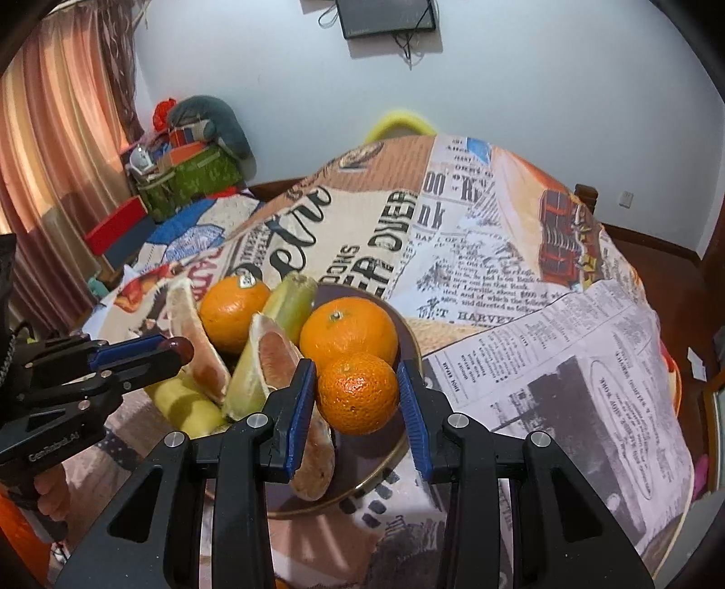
The point at (306, 87) has a depth from the camera of 1076 millimeters.
Measured from the camera, the point at (220, 329) is 191 millimeters away.
Depth-wise, of the point at (341, 222) and the point at (254, 441), the nearer is the point at (254, 441).
Looking through the camera, the point at (262, 148) is about 1393 millimeters away.
